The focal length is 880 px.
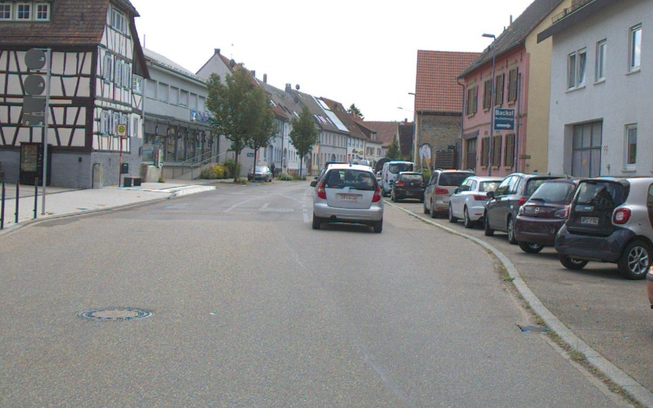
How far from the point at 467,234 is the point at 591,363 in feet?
51.1

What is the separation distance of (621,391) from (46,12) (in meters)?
45.8

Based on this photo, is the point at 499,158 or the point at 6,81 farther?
the point at 499,158

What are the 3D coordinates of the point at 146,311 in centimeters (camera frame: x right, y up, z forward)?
(-186, -107, 918)

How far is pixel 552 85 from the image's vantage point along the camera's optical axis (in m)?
35.8

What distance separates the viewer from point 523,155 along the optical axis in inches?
1626

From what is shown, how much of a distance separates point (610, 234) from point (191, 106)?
64758 mm

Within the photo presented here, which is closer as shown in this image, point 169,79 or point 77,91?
point 77,91

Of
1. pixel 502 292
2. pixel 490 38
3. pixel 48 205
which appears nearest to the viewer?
pixel 502 292

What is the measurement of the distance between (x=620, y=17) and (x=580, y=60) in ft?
14.6

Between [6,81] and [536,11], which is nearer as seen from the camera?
[6,81]

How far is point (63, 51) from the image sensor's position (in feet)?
137

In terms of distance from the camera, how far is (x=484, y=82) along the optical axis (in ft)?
166

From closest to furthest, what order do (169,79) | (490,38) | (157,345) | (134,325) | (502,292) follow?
1. (157,345)
2. (134,325)
3. (502,292)
4. (490,38)
5. (169,79)

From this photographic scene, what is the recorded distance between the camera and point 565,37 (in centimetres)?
3423

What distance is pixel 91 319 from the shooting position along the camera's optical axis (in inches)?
347

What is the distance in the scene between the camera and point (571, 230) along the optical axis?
14647mm

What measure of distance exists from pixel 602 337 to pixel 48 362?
5.04 m

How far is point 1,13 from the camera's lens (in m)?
43.4

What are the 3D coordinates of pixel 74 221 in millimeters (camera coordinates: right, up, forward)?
(-6664, -440, 23383)

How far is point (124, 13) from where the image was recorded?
4626cm

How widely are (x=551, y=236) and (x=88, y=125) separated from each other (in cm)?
2990

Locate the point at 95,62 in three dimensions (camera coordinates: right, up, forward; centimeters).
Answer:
(-1088, 637, 4147)
